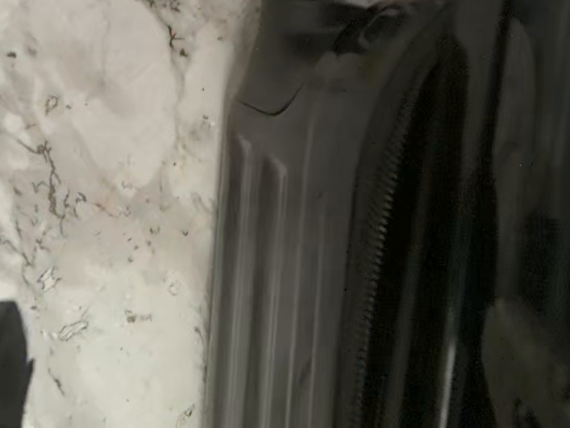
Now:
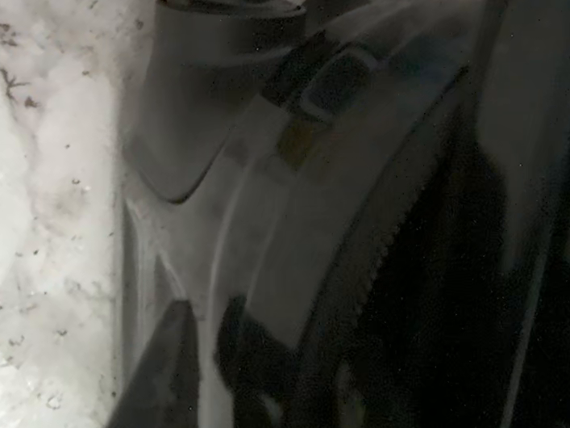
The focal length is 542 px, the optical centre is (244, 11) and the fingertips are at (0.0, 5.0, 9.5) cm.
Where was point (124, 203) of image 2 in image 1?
[235, 138]
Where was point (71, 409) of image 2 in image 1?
[184, 298]
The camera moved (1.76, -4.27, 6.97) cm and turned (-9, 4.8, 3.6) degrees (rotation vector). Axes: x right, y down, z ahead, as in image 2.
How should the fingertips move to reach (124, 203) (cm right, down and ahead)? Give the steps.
Same point in image 1: (235, 138)
Lens distortion: small
With the camera's turn undone = (235, 138) rotated by (9, -4.8, -3.6) degrees = (195, 53)
Shift in y = 53 − 203 = -150 px
Pixels from centre = 53 − 11 = 42 px
Depth = (focal length × move down − pixels from centre × move ahead) ÷ shift = (542 × (-4.27) − 42 × 6.97) ÷ (-150) = (-2314.34 − 292.74) ÷ (-150) = -2607.08 ÷ (-150) = 17.4 cm
Right of the camera ≈ -3.8 cm
Down from the camera ≈ 5.7 cm
From the fingertips = (right, down, depth) − fingertips = (-3.8, 5.7, 17.4) − (0.0, 5.0, 9.5) = (-3.8, 0.7, 7.9) cm
If I closed now, would that point be between the fingertips? no
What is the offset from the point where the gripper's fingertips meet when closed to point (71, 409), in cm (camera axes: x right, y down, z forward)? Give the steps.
Same point in image 1: (184, 298)
Lens distortion: small
With the camera's turn undone = (184, 298) rotated by (9, -4.8, -3.6) degrees = (158, 203)
Shift in y = 203 − 409 = -206 px
Pixels from centre = 203 − 11 = 192 px
Depth = (focal length × move down − pixels from centre × move ahead) ÷ shift = (542 × (-4.27) − 192 × 6.97) ÷ (-206) = (-2314.34 − 1338.24) ÷ (-206) = -3652.58 ÷ (-206) = 17.7 cm
Right of the camera ≈ -5.7 cm
Down from the camera ≈ 12.1 cm
From the fingertips = (right, down, depth) − fingertips = (-5.7, 12.1, 17.7) − (0.0, 5.0, 9.5) = (-5.7, 7.1, 8.2) cm
If I closed now, would that point be between the fingertips? no
